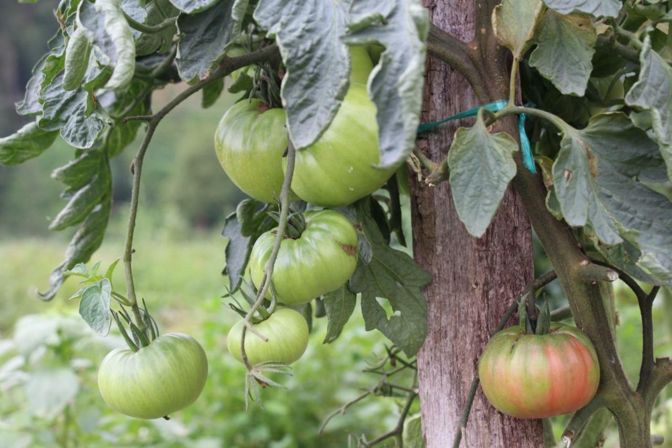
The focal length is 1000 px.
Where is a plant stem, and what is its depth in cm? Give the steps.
Position in the image: (148, 138)
Edge pixels: (136, 324), (224, 58)
Span in pixels = sqrt((224 - 136)^2 + (324 - 58)^2) = 280 px
Real span: about 20.0 cm
Distance from the camera = focal length * real span / span in pixels = 1000 * 20.0 / 280 = 71.4 cm
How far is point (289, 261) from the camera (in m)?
0.666
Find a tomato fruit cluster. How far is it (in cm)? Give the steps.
Position in the image: (316, 162)
Edge pixels: (219, 158), (376, 141)
Span in pixels = sqrt((376 - 219)^2 + (158 - 141)^2) = 158 px
Real span: about 10.7 cm
Distance from the camera = focal length * real span / span in pixels = 1000 * 10.7 / 158 = 67.7 cm
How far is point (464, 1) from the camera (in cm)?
73.5
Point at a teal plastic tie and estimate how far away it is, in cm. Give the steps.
Position in the image: (494, 109)
Edge pixels: (421, 124), (529, 138)
Span in pixels = sqrt((529 - 421)^2 + (138 - 124)^2) = 109 px
Real span: about 7.5 cm
Distance from the camera = focal length * real span / span in pixels = 1000 * 7.5 / 109 = 68.8 cm
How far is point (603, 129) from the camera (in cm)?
65.3
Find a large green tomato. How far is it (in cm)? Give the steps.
Position in the image: (342, 157)
Edge pixels: (318, 204), (370, 100)
Span in pixels = sqrt((370 - 318)^2 + (204 - 100)^2) = 116 px
Real span: about 7.6 cm
Distance from the camera = focal length * real span / span in pixels = 1000 * 7.6 / 116 = 65.5 cm
